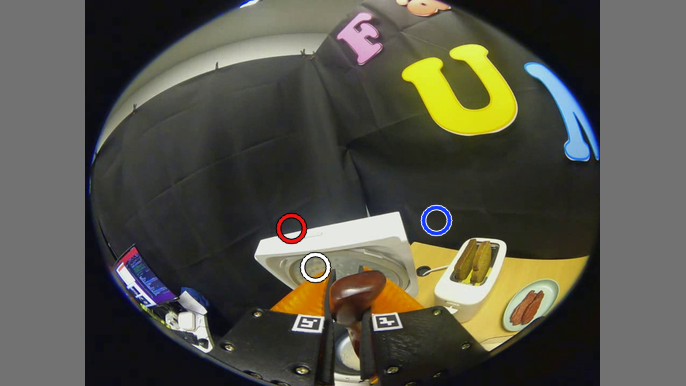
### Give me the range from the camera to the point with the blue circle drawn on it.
About 52.3 cm.

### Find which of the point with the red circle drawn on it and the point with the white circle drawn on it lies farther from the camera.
The point with the red circle drawn on it.

